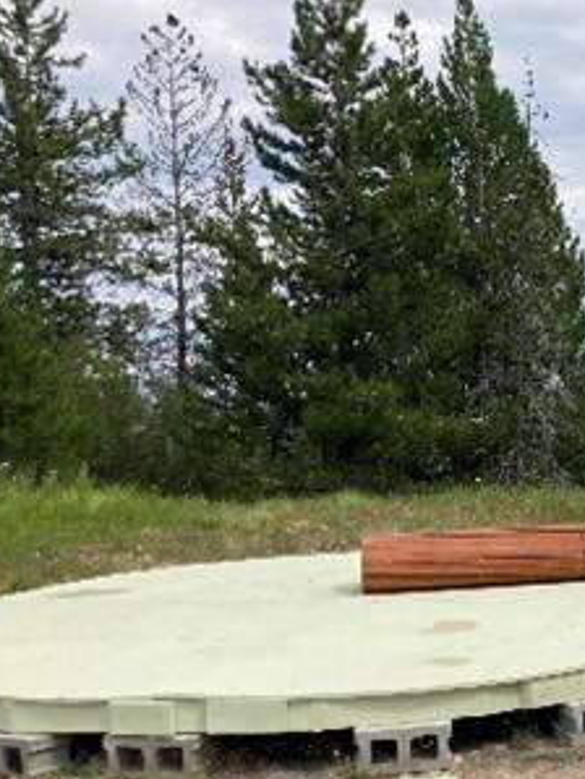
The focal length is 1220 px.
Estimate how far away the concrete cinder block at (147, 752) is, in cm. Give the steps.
Endpoints: (104, 753), (204, 753)
Real size ≈ 37.3 cm
Apparent size = 204 - 104 = 100 px
Distance = focal length * real size / apparent size = 1220 * 37.3 / 100 = 455.1 cm
